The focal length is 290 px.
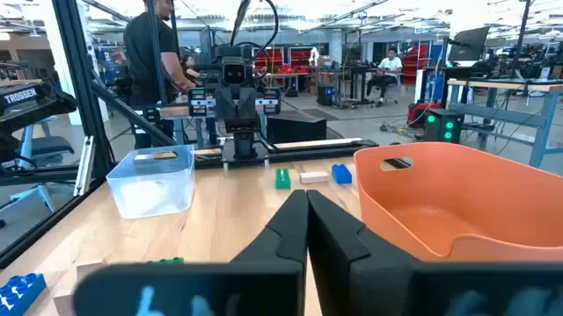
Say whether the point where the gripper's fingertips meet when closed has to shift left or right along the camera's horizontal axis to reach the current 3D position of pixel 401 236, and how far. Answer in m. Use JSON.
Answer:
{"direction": "right", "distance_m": 0.127}

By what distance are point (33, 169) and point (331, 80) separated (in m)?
5.226

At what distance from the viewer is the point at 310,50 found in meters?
5.283

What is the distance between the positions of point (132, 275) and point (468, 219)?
0.508m

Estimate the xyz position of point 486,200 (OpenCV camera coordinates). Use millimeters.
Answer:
(297, 65, 407)

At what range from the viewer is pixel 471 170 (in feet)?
1.393

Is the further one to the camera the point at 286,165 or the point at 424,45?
the point at 424,45

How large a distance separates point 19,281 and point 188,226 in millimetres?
212

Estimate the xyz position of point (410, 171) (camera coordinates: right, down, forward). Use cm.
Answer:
(21.5, 2.7, 47.0)

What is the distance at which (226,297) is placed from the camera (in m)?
0.035

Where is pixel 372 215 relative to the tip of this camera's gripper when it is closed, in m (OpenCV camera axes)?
(0.115, 0.063, 0.278)

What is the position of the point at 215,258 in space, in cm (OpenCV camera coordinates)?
(-9.0, 14.1, 38.9)

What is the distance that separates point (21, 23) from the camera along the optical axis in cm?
412.6

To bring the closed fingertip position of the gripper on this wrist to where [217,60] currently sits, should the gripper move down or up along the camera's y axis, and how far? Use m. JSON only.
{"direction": "up", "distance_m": 0.230}

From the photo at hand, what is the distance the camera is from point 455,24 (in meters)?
4.311

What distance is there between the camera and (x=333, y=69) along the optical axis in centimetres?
534.1

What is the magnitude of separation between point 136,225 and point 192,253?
0.144m

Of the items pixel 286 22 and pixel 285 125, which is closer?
pixel 285 125

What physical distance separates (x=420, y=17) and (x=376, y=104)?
1.611m

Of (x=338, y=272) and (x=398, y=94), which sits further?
(x=398, y=94)

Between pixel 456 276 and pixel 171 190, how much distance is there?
0.518 meters

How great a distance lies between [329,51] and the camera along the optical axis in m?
5.332

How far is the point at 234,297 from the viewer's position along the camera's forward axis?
0.035 meters

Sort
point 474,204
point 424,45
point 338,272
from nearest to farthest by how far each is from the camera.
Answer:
point 338,272, point 474,204, point 424,45

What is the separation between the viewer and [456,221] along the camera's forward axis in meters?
0.442

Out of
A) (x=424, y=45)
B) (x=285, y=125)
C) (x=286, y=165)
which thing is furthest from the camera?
(x=424, y=45)

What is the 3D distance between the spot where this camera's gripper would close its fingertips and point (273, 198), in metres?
0.457
